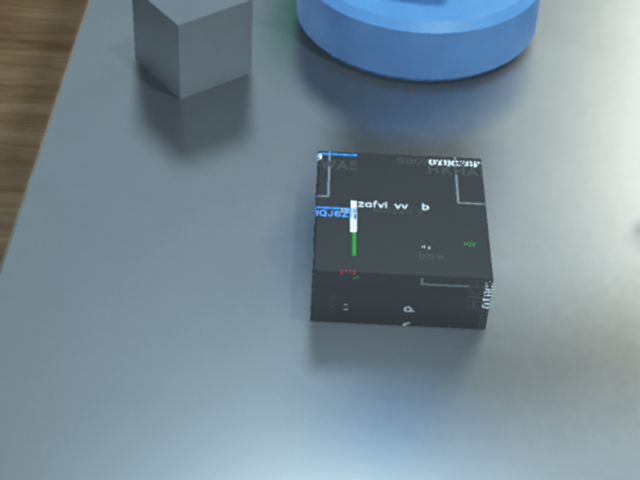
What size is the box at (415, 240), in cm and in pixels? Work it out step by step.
Actual size ≈ 7.1 cm
Opposite edges: (314, 235), (489, 244)
Apparent size = √((489 - 314)² + (244 - 235)²) = 175 px
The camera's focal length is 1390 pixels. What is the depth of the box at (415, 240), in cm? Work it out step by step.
Depth = focal length · actual size / apparent size = 1390 · 7.1 / 175 = 56.4 cm
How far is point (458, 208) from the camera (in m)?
0.58
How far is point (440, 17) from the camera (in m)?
0.68
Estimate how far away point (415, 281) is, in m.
0.55
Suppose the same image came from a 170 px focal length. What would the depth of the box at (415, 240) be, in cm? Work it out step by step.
Depth = focal length · actual size / apparent size = 170 · 7.1 / 175 = 6.9 cm
